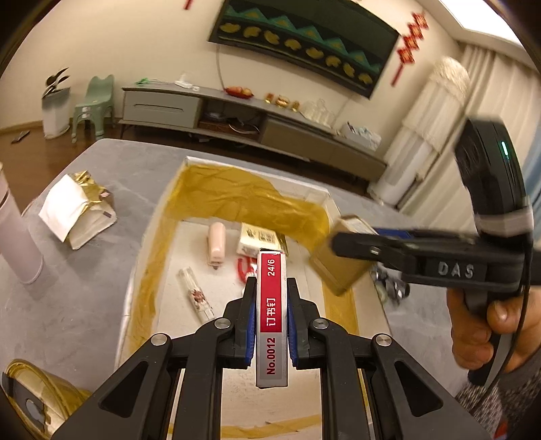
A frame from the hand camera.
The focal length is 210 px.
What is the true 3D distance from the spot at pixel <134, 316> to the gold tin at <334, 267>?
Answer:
Around 16.7 cm.
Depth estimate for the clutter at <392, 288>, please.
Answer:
37.3 cm or so.
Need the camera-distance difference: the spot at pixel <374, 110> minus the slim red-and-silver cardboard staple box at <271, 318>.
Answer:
The spot at pixel <374, 110> is farther by 149.9 cm.
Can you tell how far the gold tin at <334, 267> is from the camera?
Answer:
Roughly 15.6 cm from the viewpoint.
